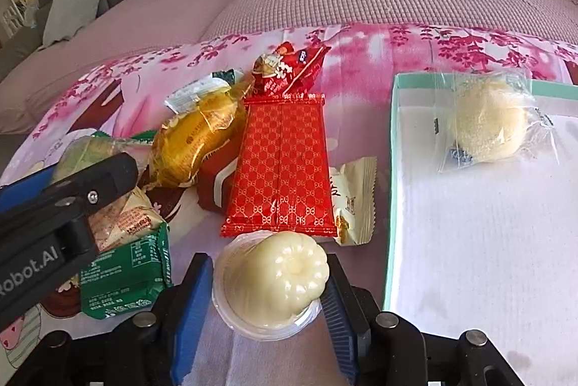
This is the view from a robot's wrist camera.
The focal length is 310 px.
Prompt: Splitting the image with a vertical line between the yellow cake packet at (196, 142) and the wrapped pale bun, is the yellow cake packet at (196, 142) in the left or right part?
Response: left

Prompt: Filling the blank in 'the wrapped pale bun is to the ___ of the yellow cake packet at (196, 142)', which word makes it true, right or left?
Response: right

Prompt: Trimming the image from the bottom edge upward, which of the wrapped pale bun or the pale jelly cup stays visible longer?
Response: the wrapped pale bun

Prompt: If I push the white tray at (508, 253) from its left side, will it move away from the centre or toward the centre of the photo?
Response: away from the centre

